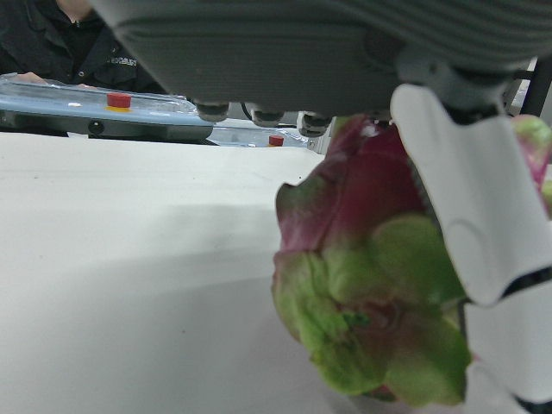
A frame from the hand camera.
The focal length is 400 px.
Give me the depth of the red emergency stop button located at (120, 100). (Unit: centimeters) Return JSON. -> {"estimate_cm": 49.0}
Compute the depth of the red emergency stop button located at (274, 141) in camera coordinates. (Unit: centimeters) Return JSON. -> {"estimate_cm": 75.8}
